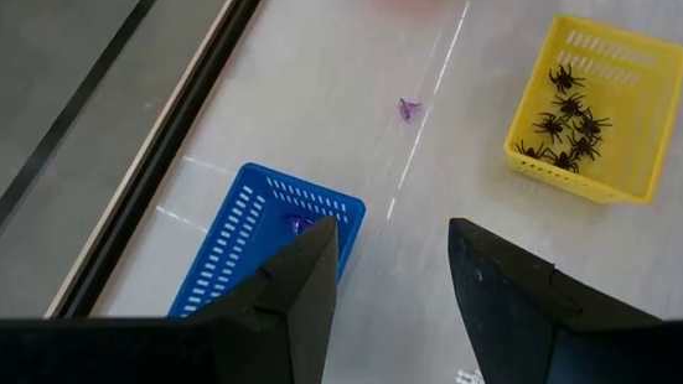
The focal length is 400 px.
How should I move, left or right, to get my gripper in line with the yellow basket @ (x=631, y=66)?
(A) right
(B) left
(A)
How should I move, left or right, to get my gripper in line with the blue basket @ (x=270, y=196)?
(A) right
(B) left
(B)
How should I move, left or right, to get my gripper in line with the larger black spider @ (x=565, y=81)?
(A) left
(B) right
(B)
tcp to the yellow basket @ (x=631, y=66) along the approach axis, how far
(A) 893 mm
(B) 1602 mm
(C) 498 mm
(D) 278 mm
(D)
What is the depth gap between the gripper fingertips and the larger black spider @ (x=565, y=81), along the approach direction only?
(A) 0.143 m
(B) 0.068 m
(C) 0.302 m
(C)
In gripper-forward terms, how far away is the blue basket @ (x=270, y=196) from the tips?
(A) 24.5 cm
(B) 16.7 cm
(A)
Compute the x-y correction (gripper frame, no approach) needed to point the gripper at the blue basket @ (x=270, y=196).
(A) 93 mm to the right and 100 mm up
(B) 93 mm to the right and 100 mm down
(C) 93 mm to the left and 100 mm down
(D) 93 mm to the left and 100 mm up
(C)
